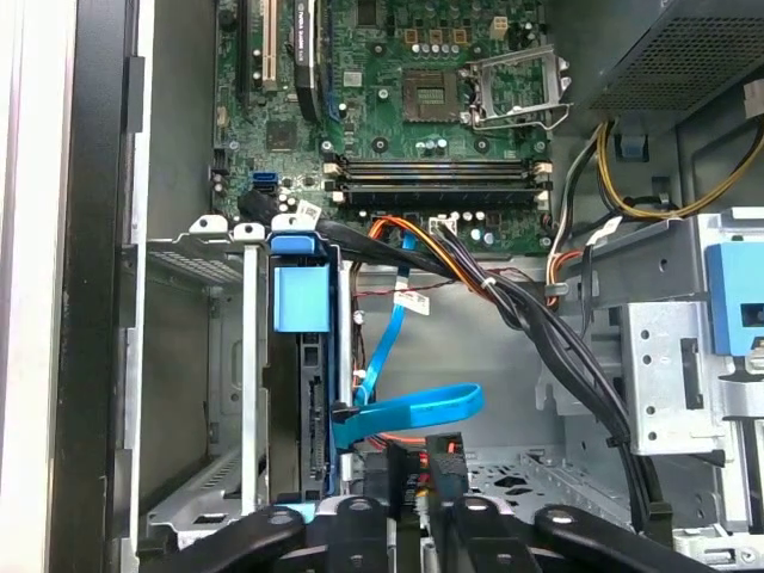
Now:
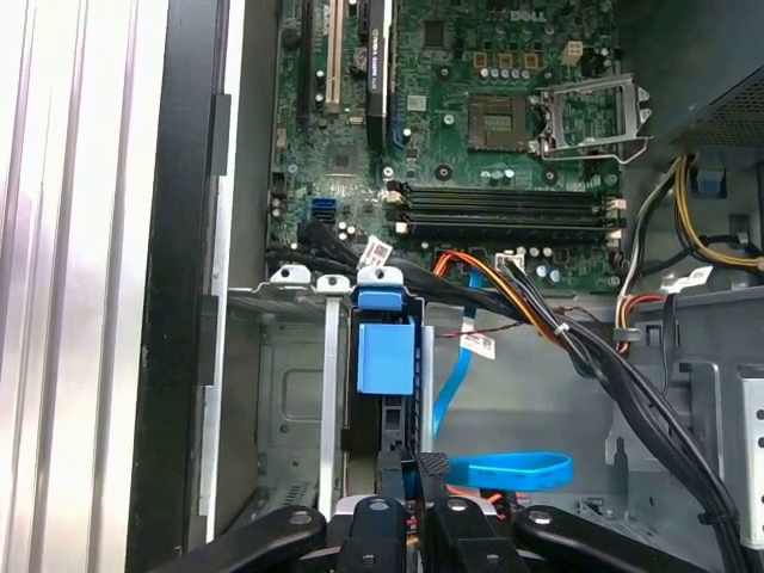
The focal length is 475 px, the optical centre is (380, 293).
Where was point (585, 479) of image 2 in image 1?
[524, 430]
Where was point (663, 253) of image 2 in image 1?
[591, 215]
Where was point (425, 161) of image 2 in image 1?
[362, 135]
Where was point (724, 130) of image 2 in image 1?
[634, 94]
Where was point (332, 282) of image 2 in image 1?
[248, 230]
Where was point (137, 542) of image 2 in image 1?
[64, 474]
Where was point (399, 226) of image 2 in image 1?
[336, 195]
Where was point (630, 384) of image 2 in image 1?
[548, 328]
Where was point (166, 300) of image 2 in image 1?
[85, 247]
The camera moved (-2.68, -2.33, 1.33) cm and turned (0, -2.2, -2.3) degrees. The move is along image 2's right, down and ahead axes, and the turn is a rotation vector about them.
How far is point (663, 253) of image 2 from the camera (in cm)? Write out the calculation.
Same point in image 1: (591, 215)
Lens distortion: small
Without the rotation = (591, 215) rotated by (0, 2.2, 2.3) degrees = (616, 223)
Shift in x = 616 − 663 = -47 px
Pixels from centre = 616 − 380 = 236 px
Depth = (focal length × move right − pixels from centre × move ahead) ÷ shift = (475 × (-2.68) − 236 × 1.33) ÷ (-47) = (-1273 − 313.88) ÷ (-47) = -1586.88 ÷ (-47) = 33.8 cm
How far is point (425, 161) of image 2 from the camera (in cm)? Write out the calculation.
Same point in image 1: (362, 135)
Lens distortion: small
Without the rotation = (362, 135) rotated by (0, 2.2, 2.3) degrees = (387, 135)
Shift in x = 387 − 425 = -38 px
Pixels from centre = 387 − 380 = 7 px
Depth = (focal length × move right − pixels from centre × move ahead) ÷ shift = (475 × (-2.68) − 7 × 1.33) ÷ (-38) = (-1273 − 9.31) ÷ (-38) = -1282.31 ÷ (-38) = 33.7 cm
